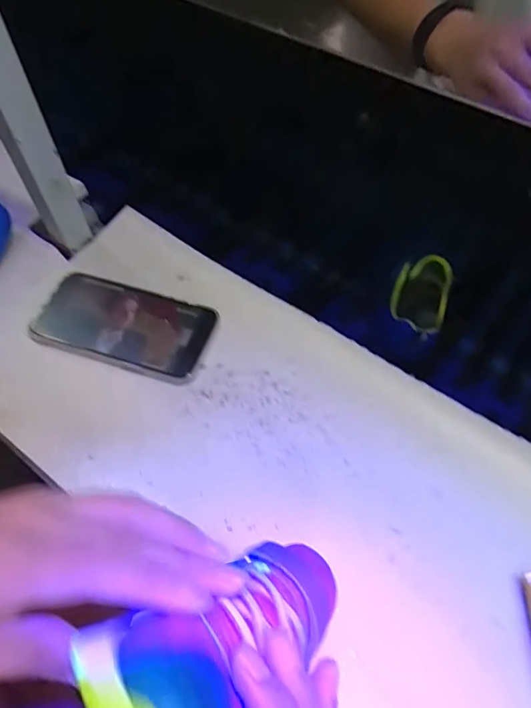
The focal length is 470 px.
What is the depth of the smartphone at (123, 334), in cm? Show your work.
Opposite edges: (44, 304), (204, 350)
Real size parallel to the image plane: about 15.6 cm
Size in pixels = sqrt((204 - 44)^2 + (350 - 304)^2) = 166 px
Depth = focal length * real size / size in pixels = 470 * 15.6 / 166 = 44.2 cm
